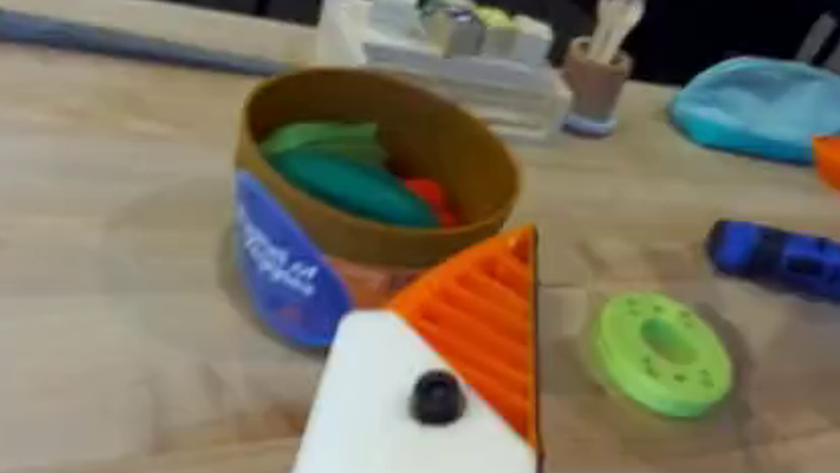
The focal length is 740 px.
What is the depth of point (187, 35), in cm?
55.3
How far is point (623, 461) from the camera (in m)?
0.392
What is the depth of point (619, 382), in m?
0.430
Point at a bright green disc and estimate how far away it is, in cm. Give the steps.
Location: (660, 352)
Endpoints: (608, 302), (711, 406)
Size in pixels = √((711 - 608)² + (406 - 302)²) = 146 px
Actual size ≈ 8.6 cm
Distance from the camera = focal length × actual size / size in pixels = 740 × 8.6 / 146 = 43.6 cm
